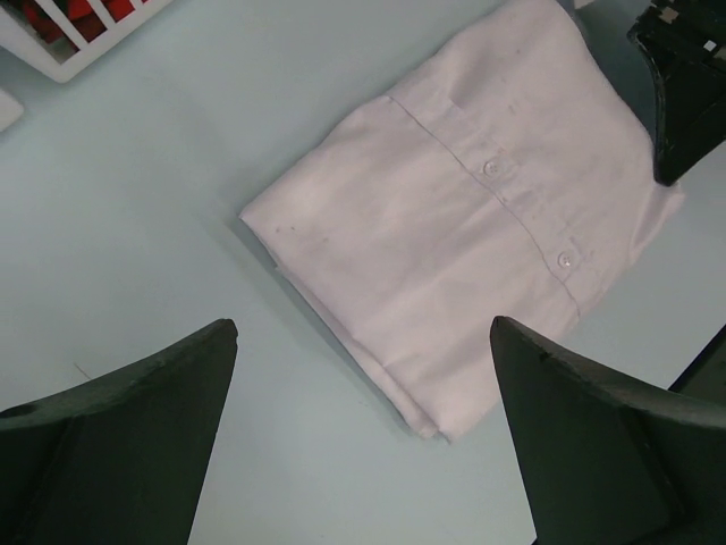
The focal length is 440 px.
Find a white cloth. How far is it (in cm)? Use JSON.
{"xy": [490, 190], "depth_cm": 30.3}
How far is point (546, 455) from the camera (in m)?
0.11
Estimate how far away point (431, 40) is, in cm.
32.9
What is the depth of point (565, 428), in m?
0.10
